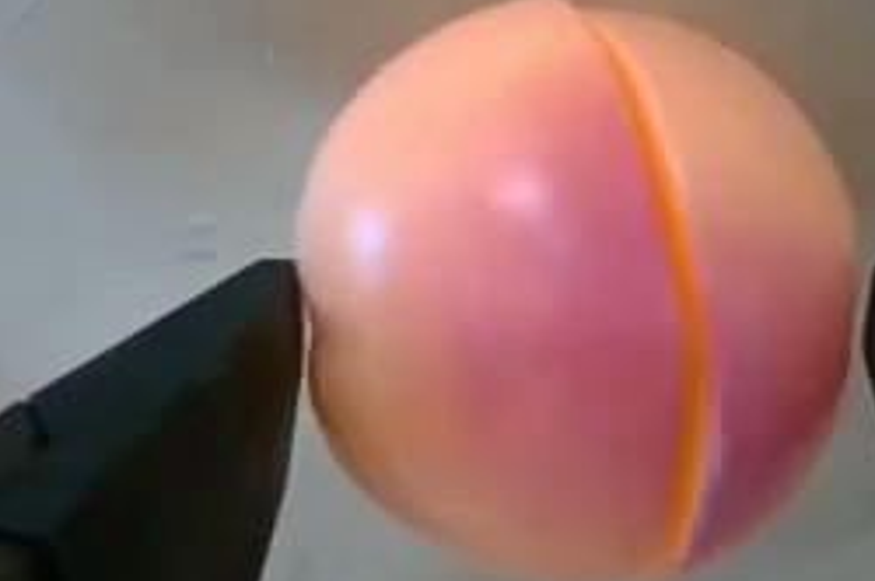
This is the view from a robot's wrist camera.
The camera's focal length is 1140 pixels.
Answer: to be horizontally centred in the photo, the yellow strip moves left.
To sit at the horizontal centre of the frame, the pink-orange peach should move left.
